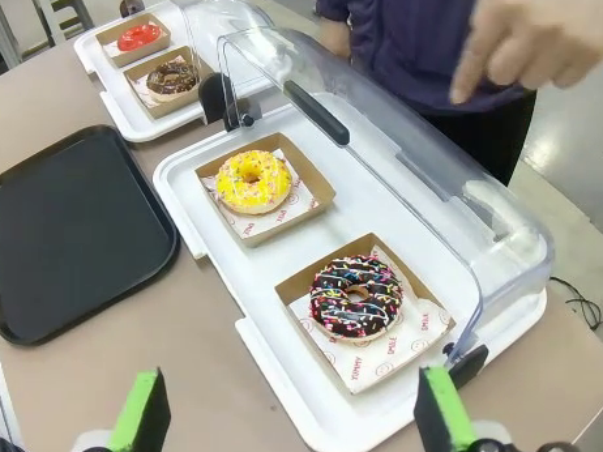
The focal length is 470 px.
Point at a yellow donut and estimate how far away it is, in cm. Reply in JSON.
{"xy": [253, 180], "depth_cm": 60.5}
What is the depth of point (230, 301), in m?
0.517
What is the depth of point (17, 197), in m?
0.668
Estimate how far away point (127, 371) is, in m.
0.477
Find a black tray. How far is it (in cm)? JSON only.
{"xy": [77, 230], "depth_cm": 60.9}
